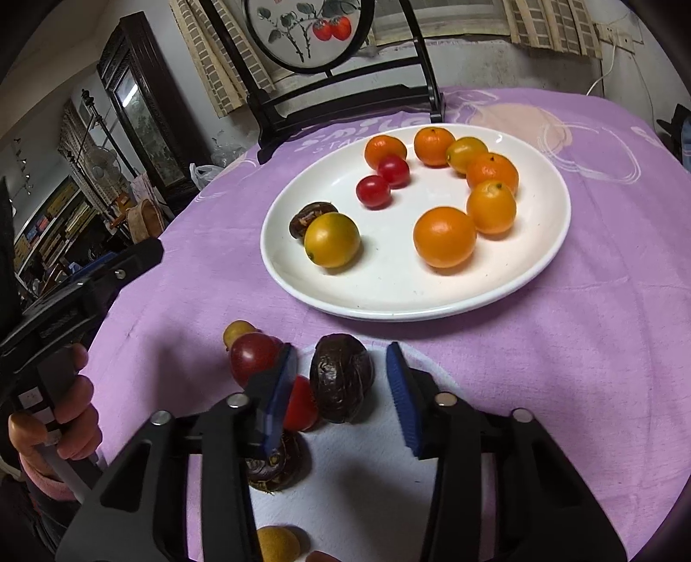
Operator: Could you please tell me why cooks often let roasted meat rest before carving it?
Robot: Resting helps the meat keep more of its juices when it is cut.
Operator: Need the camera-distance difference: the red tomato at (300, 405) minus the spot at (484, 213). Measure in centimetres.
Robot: approx. -2.0 cm
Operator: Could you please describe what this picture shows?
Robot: A hand-held gripper reaches toward a dark, wrinkled item on a purple tablecloth, near a white plate of small orange, yellow and red fruits.
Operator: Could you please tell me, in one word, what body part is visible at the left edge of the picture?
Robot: Hand
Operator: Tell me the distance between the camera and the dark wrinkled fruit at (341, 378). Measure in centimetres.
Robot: approx. 11.5 cm
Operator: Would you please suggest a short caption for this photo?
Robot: Gripper reaching over a fruit-laden table
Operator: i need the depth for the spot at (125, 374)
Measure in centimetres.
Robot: approx. 22.2 cm
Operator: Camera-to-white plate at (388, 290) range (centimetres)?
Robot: approx. 16.8 cm
